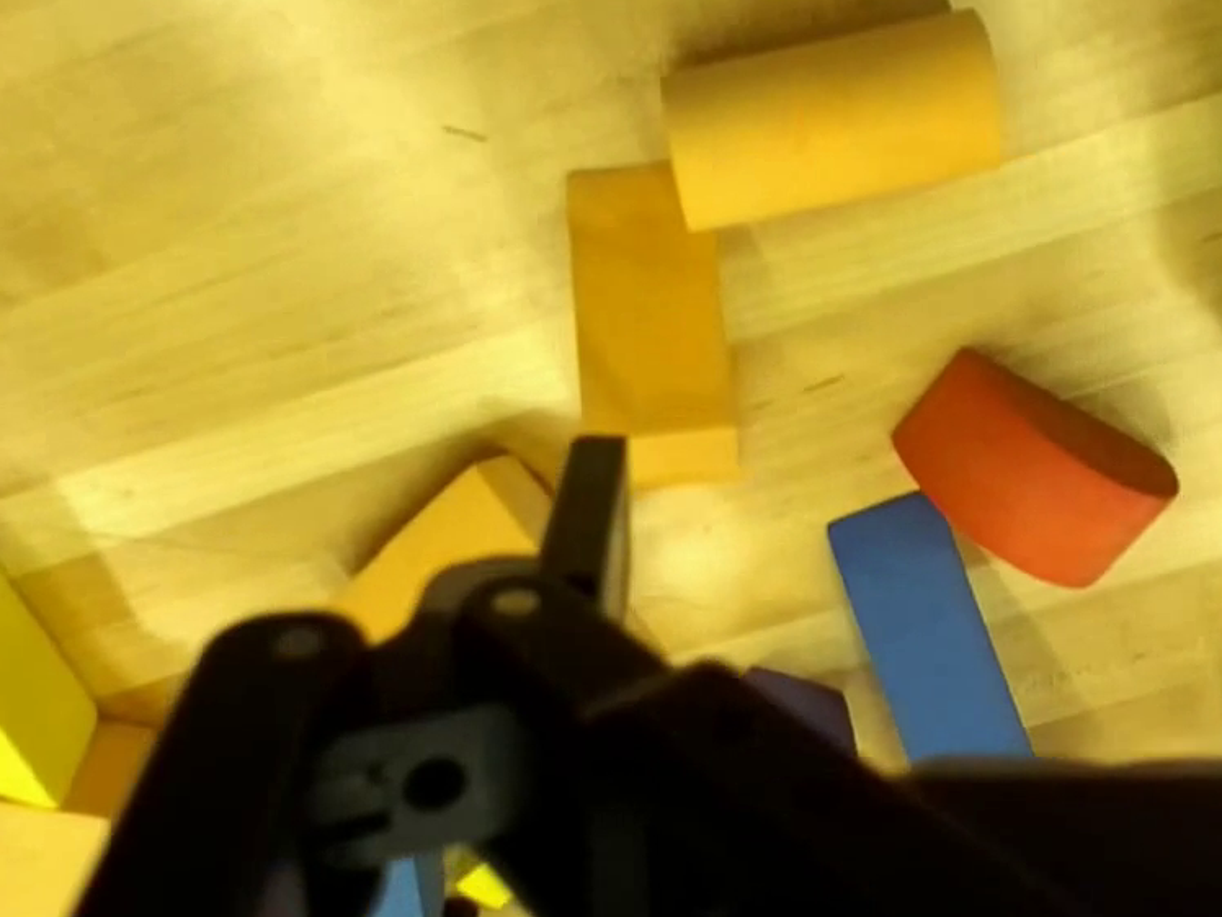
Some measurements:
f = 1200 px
If the image were flipped vertically, which would be further left, the blue block at (928, 631) or the flat orange block at (651, 321)?
Answer: The flat orange block.
From the viewpoint of someone standing in front of the camera but facing toward the lens, on which side, left or right, does the flat orange block at (651, 321) sit relative to the blue block at (928, 631)?
Answer: Right.
Does a band rising from the image's bottom edge touch the orange cylinder at (832, 118) before it touches the red half-round block at (1033, 466)?
Answer: No.
If pixel rows were numbered from the bottom of the photo upward, which of the blue block at (928, 631) or the red half-round block at (1033, 466) would sit on a lower-numbered row?
Answer: The blue block.
If you scatter-plot the objects' pixel coordinates on matplotlib's default y-up axes without inverting them, which of the blue block at (928, 631) or the orange cylinder at (832, 118) is plotted lower?
Answer: The orange cylinder.
